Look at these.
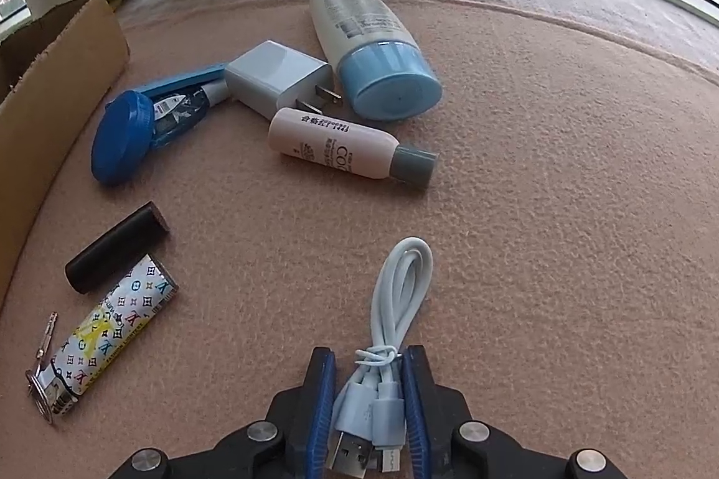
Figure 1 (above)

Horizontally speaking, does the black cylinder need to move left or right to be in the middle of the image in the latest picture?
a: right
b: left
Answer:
a
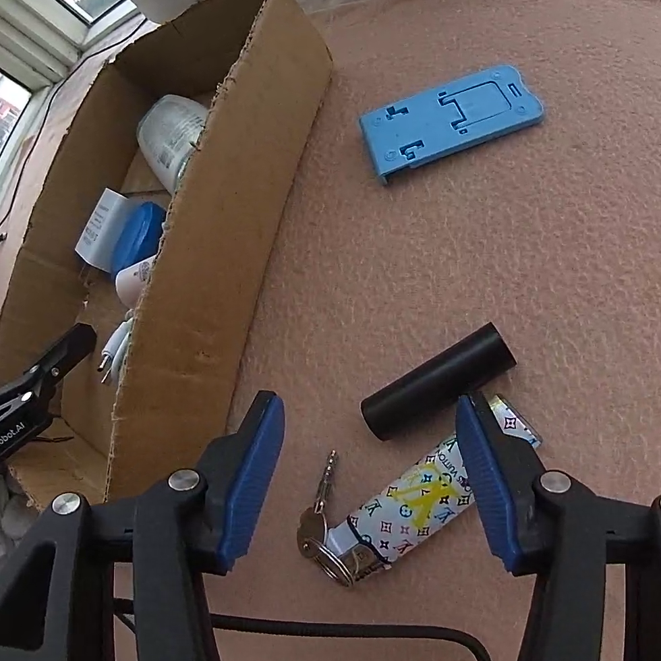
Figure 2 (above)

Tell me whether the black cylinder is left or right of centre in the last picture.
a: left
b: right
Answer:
b
